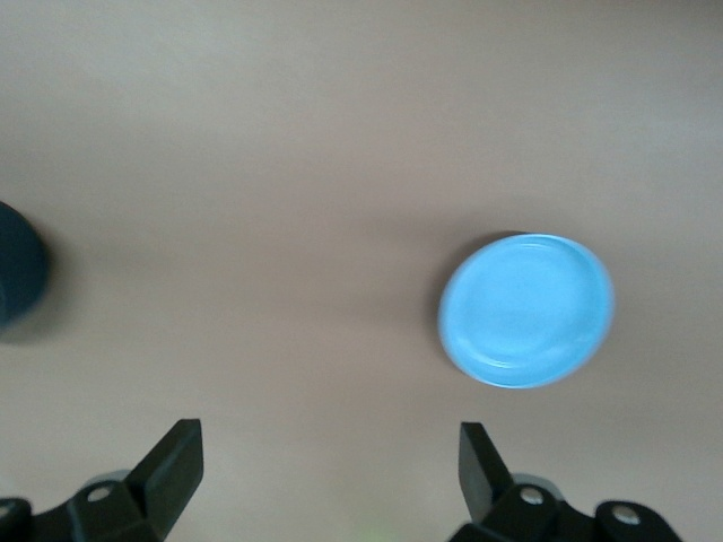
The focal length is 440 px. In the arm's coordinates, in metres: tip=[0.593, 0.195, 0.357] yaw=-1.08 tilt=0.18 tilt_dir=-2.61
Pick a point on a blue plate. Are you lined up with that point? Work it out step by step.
Blue plate: pixel (528, 305)
Going straight down, the gripper lands at: (349, 234)
Error right in the picture: about 0.215 m
Error up in the picture: about -0.089 m
Picture right, in the arm's axes = (cos(yaw), sin(yaw)) = (cos(-1.08), sin(-1.08)) = (0.471, -0.882)
Picture up, in the arm's axes = (-sin(yaw), cos(yaw)) = (0.882, 0.471)
Move = error right * picture right + error up * picture up = 0.215 * (0.471, -0.882) + (-0.089) * (0.882, 0.471) = (0.023, -0.232) m
New position = tip + move = (0.593, 0.195) + (0.023, -0.232) = (0.616, -0.037) m
Distance to move = sqrt(0.023^2 + (-0.232)^2) = 0.233 m
Lined up (within 0.02 m)? 0.233 >= 0.02, so no
